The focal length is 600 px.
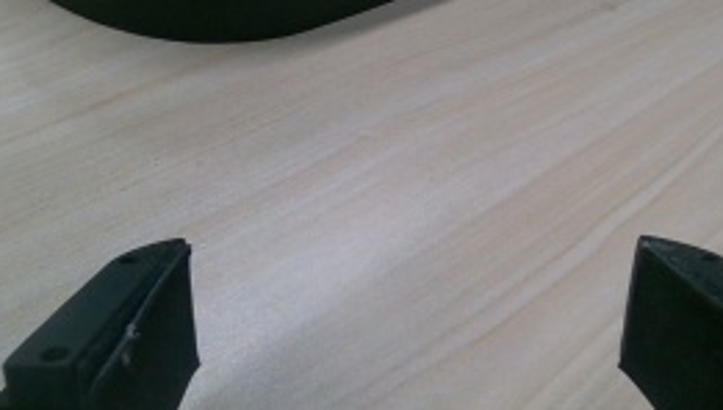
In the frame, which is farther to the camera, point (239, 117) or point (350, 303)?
point (239, 117)

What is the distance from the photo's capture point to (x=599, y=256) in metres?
0.173

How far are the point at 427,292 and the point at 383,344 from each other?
0.064ft

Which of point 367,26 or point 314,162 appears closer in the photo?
point 314,162

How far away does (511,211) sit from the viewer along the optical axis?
175 millimetres

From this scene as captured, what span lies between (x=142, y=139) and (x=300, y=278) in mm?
57

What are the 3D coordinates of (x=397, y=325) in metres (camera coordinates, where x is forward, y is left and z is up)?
(0.148, -0.009, -0.030)

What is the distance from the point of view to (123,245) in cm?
14.5

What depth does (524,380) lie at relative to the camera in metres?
0.147

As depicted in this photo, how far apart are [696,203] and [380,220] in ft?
0.346

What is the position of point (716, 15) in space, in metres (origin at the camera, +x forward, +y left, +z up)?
(0.251, -0.145, 0.077)

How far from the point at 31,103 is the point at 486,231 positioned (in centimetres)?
12.8

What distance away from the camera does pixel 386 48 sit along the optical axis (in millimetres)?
200

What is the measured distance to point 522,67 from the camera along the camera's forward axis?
20.8cm

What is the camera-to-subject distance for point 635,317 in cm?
9.4

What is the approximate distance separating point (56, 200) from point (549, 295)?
0.424 feet

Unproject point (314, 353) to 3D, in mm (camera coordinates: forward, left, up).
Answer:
(140, 11, -35)

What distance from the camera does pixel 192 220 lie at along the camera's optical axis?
0.152 metres

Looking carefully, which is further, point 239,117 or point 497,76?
point 497,76

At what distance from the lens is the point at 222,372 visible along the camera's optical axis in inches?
5.25

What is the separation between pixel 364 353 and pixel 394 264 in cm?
2.6

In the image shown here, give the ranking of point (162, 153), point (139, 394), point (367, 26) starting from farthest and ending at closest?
point (367, 26) > point (162, 153) > point (139, 394)

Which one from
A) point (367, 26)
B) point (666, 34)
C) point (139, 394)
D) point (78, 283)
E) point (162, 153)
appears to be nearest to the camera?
point (139, 394)
